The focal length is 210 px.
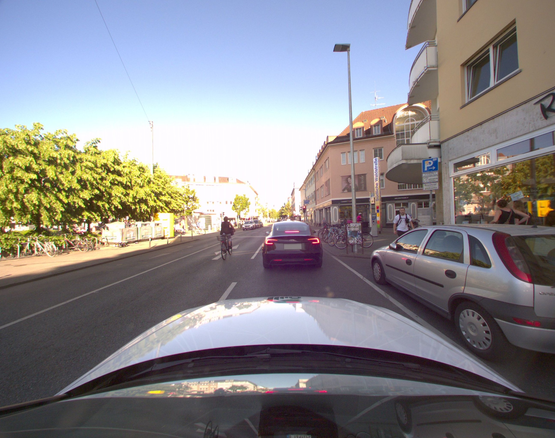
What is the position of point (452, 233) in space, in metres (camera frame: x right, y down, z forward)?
(2.32, 0.21, 2.81)

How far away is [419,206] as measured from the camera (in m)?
27.8

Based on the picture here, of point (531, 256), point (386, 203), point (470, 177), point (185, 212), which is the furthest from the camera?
point (185, 212)

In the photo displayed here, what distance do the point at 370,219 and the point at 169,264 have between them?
12.7 m

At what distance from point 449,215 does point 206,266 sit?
9489 mm

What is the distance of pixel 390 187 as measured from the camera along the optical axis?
81.6 feet

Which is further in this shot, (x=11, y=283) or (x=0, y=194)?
(x=0, y=194)

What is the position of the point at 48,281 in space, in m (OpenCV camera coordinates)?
(-6.94, 1.87, 6.19)

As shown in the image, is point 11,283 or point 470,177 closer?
point 11,283

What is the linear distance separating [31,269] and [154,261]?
13.3 ft

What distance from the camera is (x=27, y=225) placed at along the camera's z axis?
1212 centimetres

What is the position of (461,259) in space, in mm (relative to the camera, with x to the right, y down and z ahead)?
(2214, 505, 2548)

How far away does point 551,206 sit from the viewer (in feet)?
17.9

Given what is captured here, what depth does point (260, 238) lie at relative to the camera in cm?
1702

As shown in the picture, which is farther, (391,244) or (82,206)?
(82,206)

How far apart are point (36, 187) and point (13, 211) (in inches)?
58.1

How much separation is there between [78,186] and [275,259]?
1292 cm

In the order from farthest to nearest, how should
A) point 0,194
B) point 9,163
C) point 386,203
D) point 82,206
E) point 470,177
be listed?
1. point 386,203
2. point 82,206
3. point 9,163
4. point 0,194
5. point 470,177

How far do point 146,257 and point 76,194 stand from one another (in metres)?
6.28

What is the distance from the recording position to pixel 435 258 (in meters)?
2.94

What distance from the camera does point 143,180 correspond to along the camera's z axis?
17.8 metres

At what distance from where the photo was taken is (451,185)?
8181 mm

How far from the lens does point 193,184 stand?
255 feet
